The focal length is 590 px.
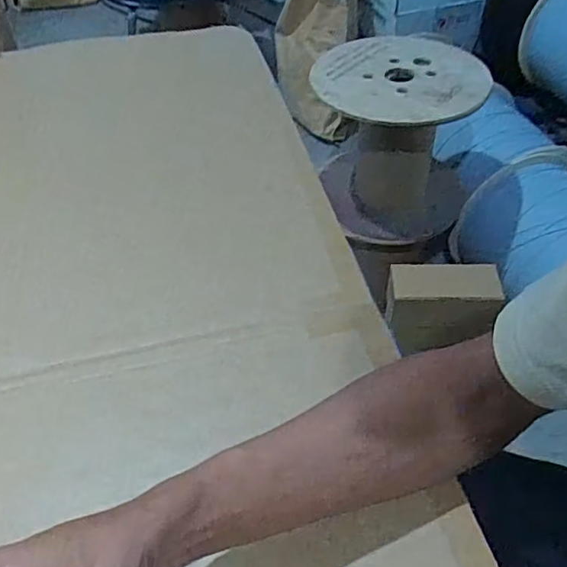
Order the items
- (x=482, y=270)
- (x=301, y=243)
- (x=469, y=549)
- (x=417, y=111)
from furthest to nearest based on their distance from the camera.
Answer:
(x=482, y=270) → (x=417, y=111) → (x=301, y=243) → (x=469, y=549)

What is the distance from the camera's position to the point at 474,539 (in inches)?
15.61

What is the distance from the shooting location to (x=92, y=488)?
44.6 centimetres

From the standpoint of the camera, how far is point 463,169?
1420 mm

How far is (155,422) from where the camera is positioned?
0.478m

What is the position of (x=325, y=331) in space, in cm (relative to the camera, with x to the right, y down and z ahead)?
(3.8, 4.3, 53.3)

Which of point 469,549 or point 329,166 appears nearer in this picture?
point 469,549

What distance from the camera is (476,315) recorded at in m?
1.140

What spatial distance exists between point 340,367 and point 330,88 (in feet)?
2.521

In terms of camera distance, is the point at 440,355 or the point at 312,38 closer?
the point at 440,355

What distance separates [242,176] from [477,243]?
734mm

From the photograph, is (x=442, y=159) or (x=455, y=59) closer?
(x=455, y=59)

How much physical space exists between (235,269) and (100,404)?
0.183 metres

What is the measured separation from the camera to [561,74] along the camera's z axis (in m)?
1.798

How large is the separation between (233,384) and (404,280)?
75.2 centimetres

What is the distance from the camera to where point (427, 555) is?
1.277 feet

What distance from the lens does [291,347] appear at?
52.1 cm

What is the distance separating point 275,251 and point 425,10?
1524 millimetres

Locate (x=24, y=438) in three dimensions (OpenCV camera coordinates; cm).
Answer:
(-20.8, 12.5, 47.5)

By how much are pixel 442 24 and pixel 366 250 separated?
0.991m

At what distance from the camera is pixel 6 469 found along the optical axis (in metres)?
0.457

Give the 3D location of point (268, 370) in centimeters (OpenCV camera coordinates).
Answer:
(-1.3, 7.4, 50.5)

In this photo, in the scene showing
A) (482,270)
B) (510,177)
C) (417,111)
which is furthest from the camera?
(510,177)
